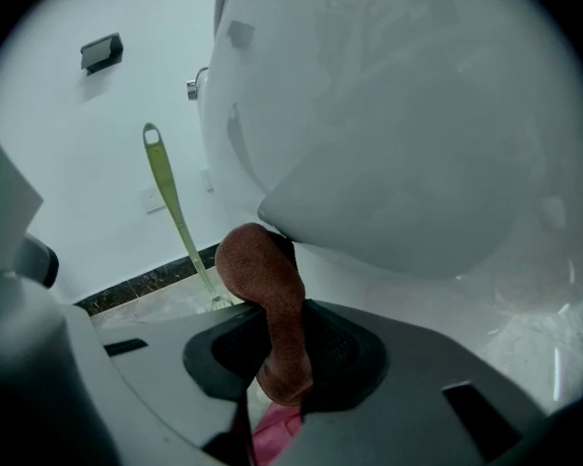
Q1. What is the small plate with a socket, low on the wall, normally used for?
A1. Plugging in electrical devices

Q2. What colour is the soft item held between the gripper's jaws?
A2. The soft item in the gripper's jaws is brown.

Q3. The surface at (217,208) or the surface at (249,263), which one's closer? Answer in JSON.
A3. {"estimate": "surface at (249,263)"}

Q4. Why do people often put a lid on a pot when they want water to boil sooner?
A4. The lid traps heat and steam, so the water warms up faster.

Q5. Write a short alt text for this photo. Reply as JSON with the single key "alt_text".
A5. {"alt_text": "A gripper holds a brown, fuzzy item beside a large glossy white fixture, with a green-handled tool leaning near a pale wall."}

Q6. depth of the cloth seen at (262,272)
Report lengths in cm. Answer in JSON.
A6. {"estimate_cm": 9.1}

